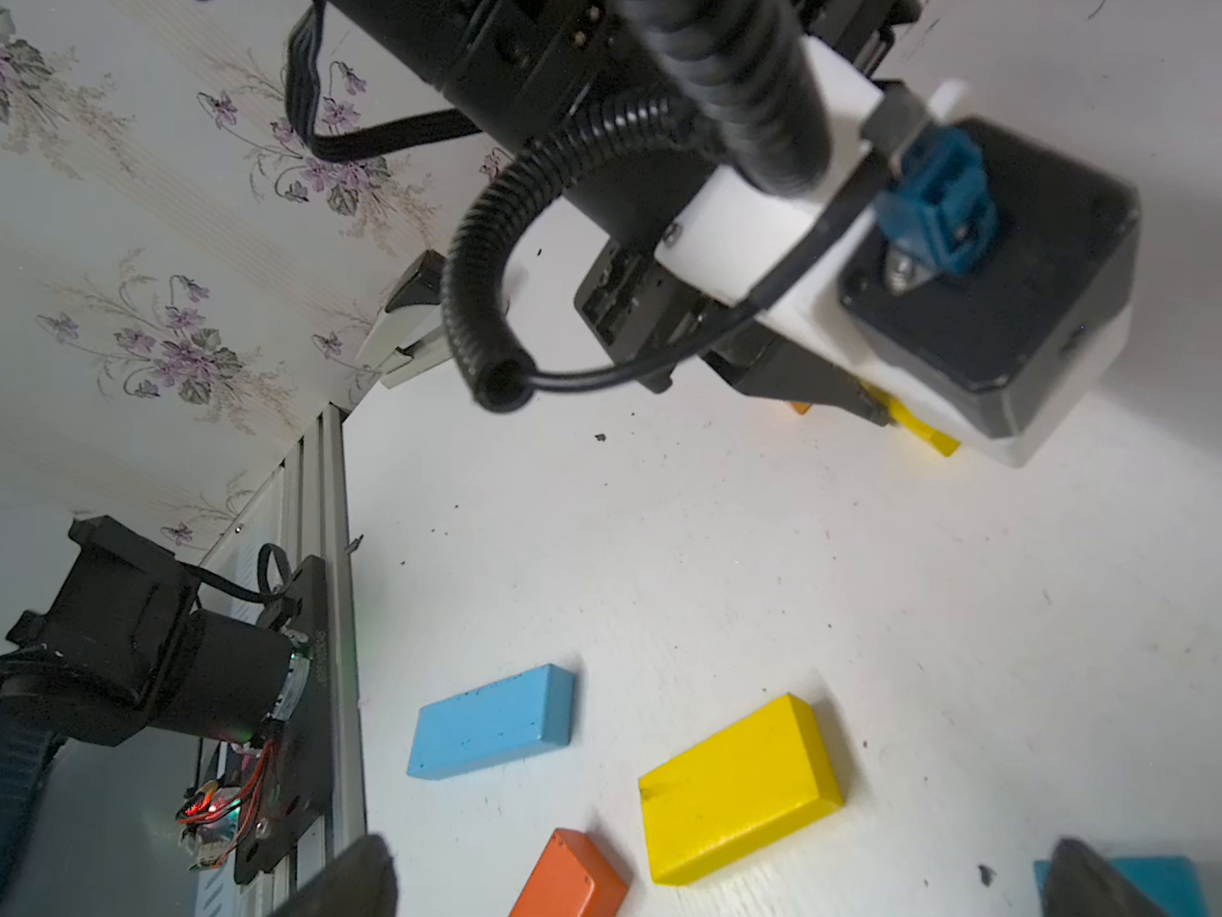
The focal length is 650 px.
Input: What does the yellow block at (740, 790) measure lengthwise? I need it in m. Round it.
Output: 0.06
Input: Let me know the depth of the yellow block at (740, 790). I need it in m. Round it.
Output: 0.19
